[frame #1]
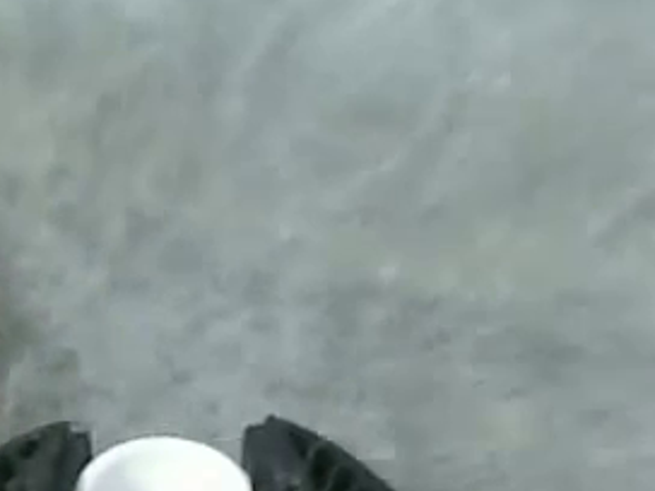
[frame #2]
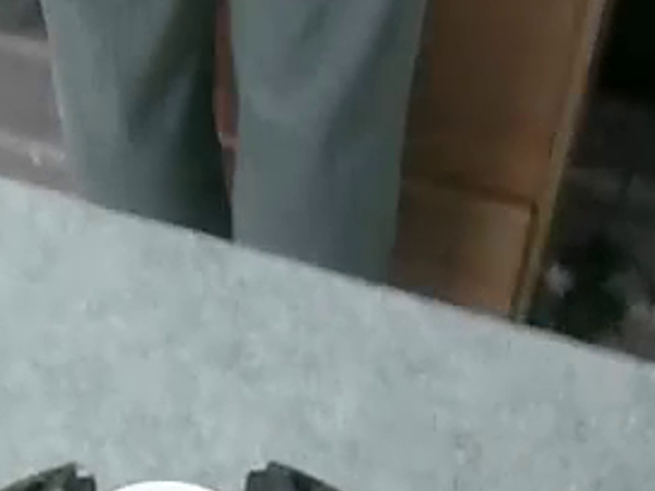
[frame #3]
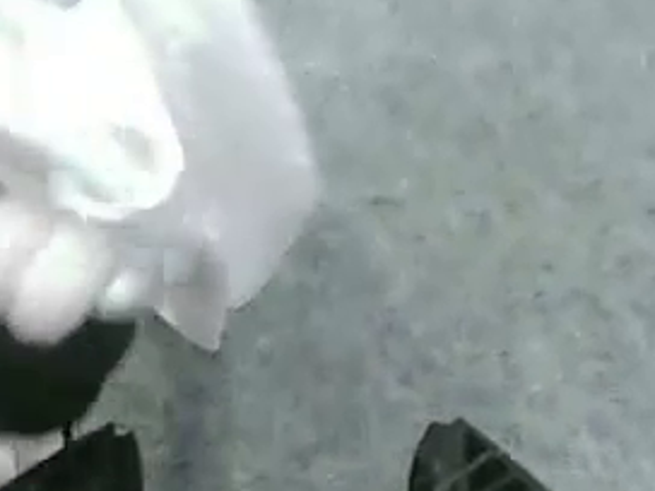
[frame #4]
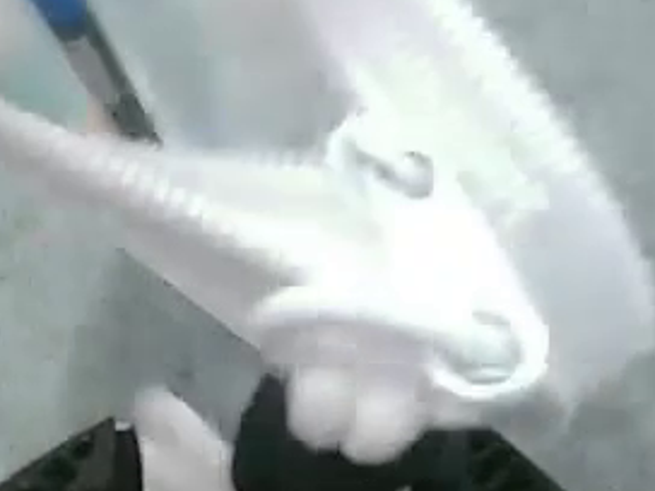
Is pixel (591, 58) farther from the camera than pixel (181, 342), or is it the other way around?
I'd go with pixel (591, 58).
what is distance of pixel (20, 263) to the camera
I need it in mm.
302 mm from the camera.
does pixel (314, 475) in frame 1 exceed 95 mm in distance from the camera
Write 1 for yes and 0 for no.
1
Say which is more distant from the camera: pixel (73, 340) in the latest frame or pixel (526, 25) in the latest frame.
That would be pixel (526, 25) in the latest frame.
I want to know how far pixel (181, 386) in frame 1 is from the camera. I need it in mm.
I'd say 170 mm.
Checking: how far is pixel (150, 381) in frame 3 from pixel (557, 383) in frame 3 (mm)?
Around 117 mm, point to point.
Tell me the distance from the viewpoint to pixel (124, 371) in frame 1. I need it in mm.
I'd estimate 170 mm.
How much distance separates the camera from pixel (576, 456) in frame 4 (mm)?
Somewhere near 295 mm.
